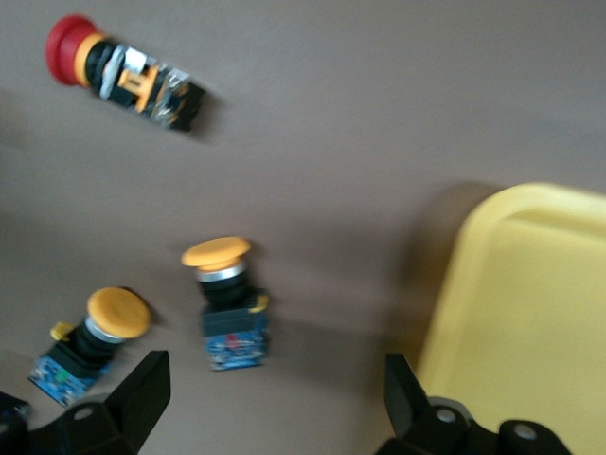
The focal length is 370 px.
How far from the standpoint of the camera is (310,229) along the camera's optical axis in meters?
0.235

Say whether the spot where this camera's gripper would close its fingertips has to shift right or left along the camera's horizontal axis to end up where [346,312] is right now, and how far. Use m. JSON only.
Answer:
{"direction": "right", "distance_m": 0.038}

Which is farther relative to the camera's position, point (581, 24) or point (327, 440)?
point (327, 440)

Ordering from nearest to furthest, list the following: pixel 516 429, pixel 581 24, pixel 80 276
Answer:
pixel 516 429 < pixel 581 24 < pixel 80 276

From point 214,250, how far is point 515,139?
19.2 cm

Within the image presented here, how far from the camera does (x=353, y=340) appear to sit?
0.249 meters

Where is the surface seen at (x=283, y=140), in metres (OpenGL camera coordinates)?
(-0.013, 0.054, -0.225)

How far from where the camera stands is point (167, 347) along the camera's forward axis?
0.256 meters

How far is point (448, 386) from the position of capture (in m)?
0.251

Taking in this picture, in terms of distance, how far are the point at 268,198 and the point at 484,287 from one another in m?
0.150

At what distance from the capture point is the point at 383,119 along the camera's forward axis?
8.67 inches

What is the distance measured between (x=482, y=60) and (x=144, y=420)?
244 mm

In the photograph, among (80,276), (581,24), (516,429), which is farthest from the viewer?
(80,276)

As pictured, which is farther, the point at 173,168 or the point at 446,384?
the point at 446,384

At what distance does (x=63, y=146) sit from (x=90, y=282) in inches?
3.60

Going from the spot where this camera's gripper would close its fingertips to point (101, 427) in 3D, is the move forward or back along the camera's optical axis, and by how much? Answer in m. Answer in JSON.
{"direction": "back", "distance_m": 0.063}

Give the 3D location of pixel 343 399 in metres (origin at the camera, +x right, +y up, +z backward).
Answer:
(0.027, -0.121, -0.258)

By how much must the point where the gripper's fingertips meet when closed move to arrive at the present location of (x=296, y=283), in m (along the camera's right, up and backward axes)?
(0.005, 0.023, -0.079)

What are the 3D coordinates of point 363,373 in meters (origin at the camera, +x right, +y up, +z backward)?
(0.040, -0.101, -0.253)

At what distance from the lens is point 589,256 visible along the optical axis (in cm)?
22.9

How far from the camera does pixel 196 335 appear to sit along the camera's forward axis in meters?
0.253

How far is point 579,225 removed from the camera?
0.700 feet

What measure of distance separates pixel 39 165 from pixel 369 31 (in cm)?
22.3

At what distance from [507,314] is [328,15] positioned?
0.218 metres

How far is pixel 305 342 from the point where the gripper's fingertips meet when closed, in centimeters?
9.0

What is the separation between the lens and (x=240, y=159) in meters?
0.228

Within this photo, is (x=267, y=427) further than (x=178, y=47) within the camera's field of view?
Yes
